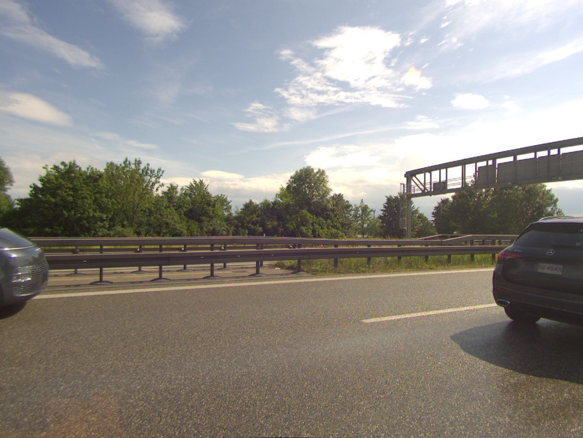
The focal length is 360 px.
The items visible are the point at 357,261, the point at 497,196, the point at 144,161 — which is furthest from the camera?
the point at 497,196

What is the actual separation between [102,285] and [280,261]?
19.6ft

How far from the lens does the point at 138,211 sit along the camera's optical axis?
32.7 m

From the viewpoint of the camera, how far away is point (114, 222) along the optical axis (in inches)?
1211

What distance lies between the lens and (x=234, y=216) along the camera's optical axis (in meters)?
38.8

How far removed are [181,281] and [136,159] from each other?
29.2m

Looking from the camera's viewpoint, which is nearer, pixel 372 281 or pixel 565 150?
pixel 372 281

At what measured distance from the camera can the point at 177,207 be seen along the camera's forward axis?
36602 mm

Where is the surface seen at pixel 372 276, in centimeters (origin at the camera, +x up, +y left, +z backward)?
(-150, -220, -979)

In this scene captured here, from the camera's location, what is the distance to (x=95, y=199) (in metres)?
30.3

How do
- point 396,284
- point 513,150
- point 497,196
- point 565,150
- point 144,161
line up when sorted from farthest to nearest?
point 497,196, point 144,161, point 513,150, point 565,150, point 396,284

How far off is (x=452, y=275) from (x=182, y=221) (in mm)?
29390

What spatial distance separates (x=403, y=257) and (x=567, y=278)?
28.3 ft

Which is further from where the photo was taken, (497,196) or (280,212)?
(497,196)

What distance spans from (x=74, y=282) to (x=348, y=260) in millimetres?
7946

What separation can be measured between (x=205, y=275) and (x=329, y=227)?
33.6m

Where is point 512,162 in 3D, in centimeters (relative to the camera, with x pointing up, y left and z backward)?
(458, -1866, -3084)

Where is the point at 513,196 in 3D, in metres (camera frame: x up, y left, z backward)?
(3.17, -32.06, -52.70)

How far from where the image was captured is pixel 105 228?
30.1 m

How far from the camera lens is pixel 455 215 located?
178 ft

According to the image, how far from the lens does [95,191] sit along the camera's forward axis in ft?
95.9

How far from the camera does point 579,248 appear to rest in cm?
419

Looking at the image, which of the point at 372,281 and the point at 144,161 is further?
the point at 144,161
